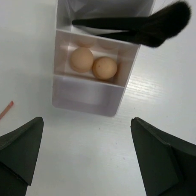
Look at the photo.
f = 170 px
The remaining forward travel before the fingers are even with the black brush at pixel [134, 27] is 3.3 inches.
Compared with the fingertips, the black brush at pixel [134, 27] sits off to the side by 1.9 inches to the right.
